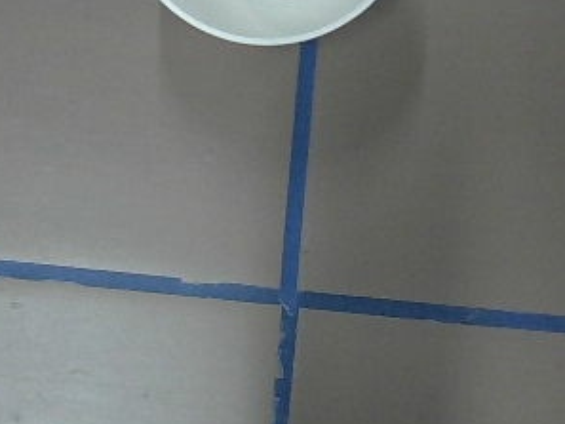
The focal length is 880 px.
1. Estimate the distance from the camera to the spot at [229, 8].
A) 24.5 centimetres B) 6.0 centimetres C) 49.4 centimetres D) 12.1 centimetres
C) 49.4 centimetres
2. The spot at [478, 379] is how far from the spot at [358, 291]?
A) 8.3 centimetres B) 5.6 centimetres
A) 8.3 centimetres
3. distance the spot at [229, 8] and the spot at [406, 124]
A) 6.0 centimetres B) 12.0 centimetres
B) 12.0 centimetres
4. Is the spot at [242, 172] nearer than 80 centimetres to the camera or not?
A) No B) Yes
B) Yes
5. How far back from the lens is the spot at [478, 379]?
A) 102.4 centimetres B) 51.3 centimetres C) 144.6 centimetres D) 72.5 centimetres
B) 51.3 centimetres
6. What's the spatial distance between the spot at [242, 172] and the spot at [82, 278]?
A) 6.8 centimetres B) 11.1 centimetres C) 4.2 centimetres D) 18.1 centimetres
B) 11.1 centimetres
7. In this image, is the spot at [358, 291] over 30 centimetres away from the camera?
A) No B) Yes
B) Yes
